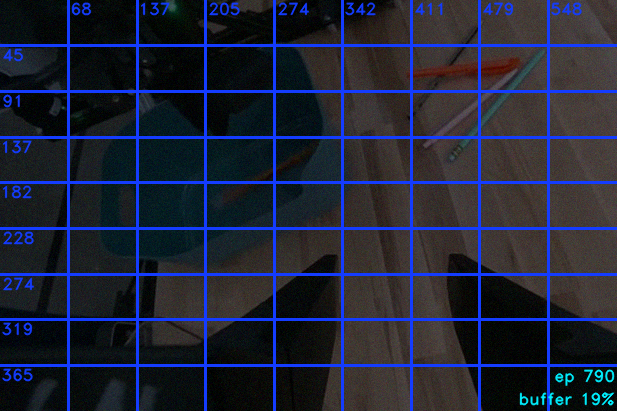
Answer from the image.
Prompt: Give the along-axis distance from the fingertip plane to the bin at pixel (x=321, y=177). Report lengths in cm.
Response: 26.9 cm

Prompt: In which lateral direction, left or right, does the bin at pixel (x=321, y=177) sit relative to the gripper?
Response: left

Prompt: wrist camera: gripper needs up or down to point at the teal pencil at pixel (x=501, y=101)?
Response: up

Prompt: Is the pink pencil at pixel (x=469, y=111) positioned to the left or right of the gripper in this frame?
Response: right

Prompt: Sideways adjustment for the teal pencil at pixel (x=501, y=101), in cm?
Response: 15.3 cm right

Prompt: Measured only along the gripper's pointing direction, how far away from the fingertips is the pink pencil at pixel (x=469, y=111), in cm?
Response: 36.2 cm

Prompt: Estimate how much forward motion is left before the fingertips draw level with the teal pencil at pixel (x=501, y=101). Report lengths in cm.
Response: 35.8 cm

